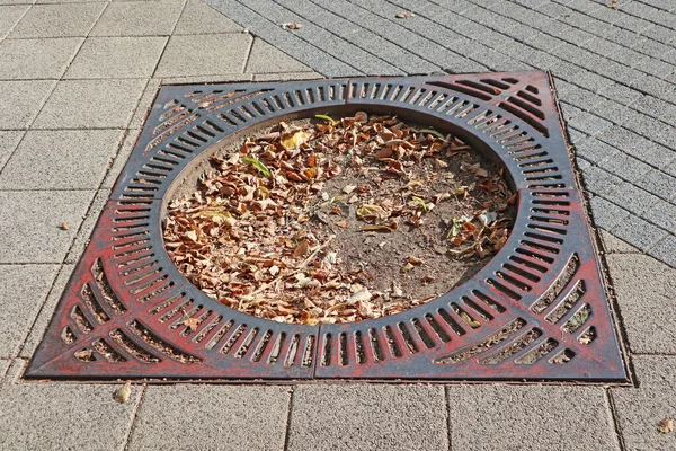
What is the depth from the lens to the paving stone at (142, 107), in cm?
381.8
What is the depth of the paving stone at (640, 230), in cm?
280.1
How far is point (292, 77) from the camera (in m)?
3.93
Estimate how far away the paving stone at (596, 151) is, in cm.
322.1
